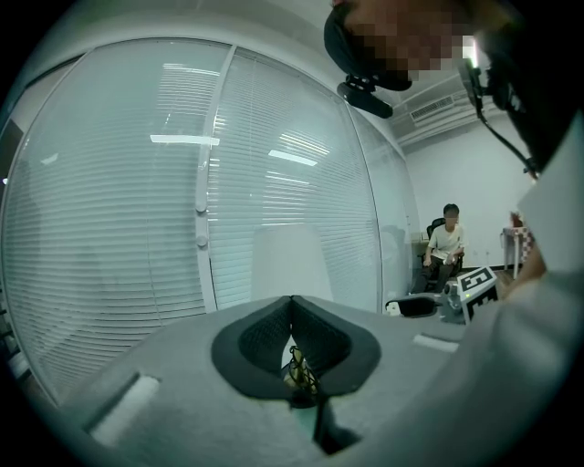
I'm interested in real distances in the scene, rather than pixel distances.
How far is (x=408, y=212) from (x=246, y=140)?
2.17 metres

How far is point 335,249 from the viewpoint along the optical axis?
0.65 meters

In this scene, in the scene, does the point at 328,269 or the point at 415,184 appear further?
the point at 415,184

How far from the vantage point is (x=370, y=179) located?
0.98 m

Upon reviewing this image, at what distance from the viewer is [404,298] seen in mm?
211

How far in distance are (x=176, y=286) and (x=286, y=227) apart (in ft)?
1.20

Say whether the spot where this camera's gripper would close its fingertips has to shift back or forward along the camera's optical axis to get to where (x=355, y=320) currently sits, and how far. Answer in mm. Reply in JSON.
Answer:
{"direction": "back", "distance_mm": 49}

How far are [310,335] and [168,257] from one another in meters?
0.42

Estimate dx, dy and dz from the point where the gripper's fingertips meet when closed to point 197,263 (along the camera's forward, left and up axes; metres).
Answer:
(0.231, 0.279, -0.036)

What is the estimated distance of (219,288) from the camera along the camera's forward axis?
365 mm

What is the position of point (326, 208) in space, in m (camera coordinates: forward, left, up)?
(0.648, -0.161, 0.112)

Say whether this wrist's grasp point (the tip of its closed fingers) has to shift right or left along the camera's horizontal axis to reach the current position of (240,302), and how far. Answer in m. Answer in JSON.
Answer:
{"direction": "left", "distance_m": 0.174}

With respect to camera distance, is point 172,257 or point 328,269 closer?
point 172,257

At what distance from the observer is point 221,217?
39.1 centimetres

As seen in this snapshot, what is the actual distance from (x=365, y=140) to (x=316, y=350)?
1.53m

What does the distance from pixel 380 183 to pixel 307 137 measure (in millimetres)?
849

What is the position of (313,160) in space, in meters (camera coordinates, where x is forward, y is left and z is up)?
(0.637, -0.103, 0.358)

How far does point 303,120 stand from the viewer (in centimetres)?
64.0

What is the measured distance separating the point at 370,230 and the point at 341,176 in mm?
429

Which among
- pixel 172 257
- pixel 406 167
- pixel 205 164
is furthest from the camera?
pixel 406 167

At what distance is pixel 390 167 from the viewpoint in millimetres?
1388

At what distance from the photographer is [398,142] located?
2.10 m

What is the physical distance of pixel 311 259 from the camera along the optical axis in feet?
0.64

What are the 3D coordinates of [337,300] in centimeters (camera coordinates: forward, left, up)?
(63.2, -22.3, -34.7)

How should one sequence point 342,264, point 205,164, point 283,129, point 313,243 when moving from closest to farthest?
point 313,243, point 205,164, point 283,129, point 342,264

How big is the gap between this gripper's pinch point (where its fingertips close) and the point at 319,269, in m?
0.10
